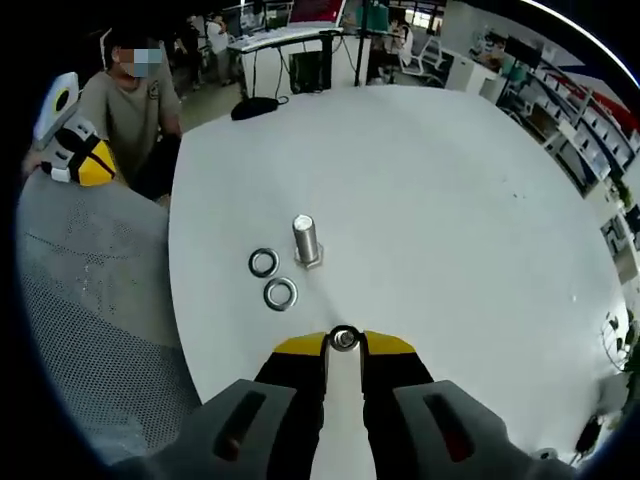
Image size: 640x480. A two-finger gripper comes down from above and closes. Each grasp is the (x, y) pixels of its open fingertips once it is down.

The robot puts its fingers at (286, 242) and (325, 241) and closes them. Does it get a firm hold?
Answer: Yes

